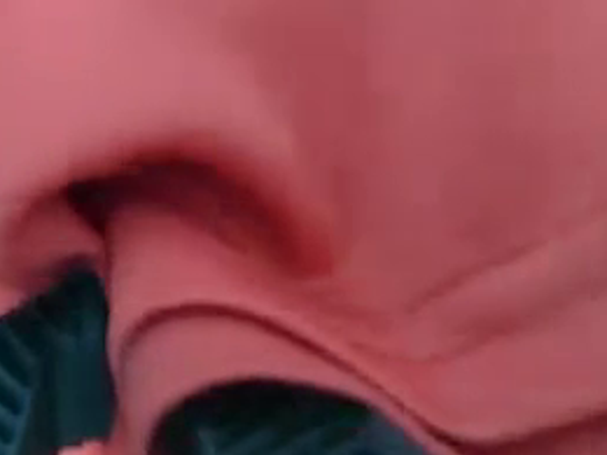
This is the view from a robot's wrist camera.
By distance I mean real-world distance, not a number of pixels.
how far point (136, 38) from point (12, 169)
2.2 centimetres
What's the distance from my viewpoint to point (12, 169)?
12.5 centimetres
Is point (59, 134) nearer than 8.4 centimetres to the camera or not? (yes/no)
No
